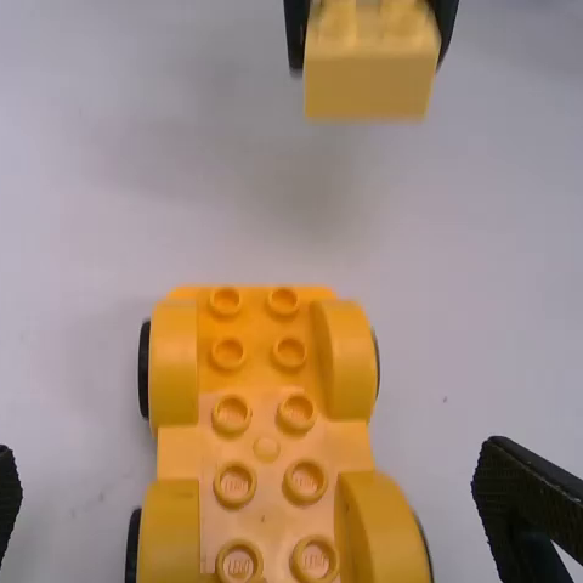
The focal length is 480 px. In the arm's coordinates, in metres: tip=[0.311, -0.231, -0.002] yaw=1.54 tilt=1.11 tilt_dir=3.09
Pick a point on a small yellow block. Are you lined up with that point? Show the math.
Small yellow block: pixel (371, 54)
Where the gripper would land if it went straight down: (245, 486)
Offset right in the image ≈ 0.030 m
Offset up in the image ≈ 0.089 m
Image right, in the arm's axes = (cos(yaw), sin(yaw)) = (cos(1.54), sin(1.54)) = (0.031, 1.000)
Image up, in the arm's axes = (-sin(yaw), cos(yaw)) = (-1.000, 0.031)
Move = offset right × image right + offset up × image up = 0.030 × (0.031, 1.000) + 0.089 × (-1.000, 0.031) = (-0.088, 0.033) m
Goal = tip + move = (0.311, -0.231) + (-0.088, 0.033) = (0.223, -0.198) m
Distance to move = √((-0.088)² + 0.033²) = 0.094 m
Lined up (within 0.02 m)? 0.094 ≥ 0.02, so no
